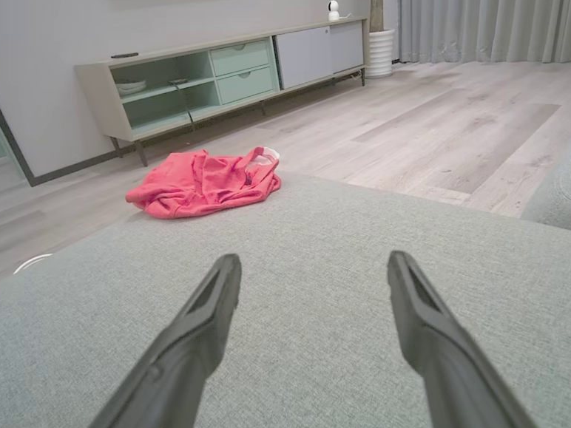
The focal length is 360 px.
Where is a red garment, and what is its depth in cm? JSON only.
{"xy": [204, 183], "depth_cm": 48.6}
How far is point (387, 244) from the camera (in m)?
0.332
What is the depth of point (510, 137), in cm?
155.3
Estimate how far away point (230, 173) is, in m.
0.516
